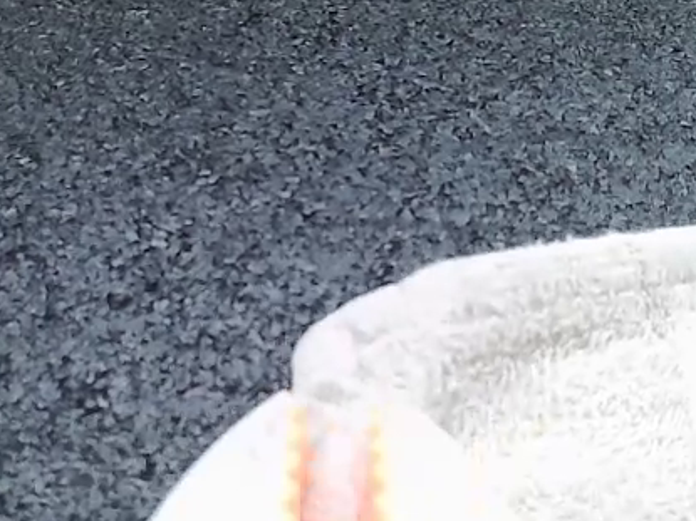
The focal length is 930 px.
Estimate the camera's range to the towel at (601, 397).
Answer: Around 11.8 cm
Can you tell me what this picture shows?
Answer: A bright white, fuzzy cloth that looks like a towel lies on a speckled dark grey surface, with an overexposed white shape with orange-edged stripes at the bottom.
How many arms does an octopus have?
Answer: An octopus has eight arms.
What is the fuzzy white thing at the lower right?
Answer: A white cloth, probably a towel
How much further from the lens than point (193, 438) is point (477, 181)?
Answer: Around 2.2 cm
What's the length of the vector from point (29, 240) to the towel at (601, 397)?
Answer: Around 8.8 cm
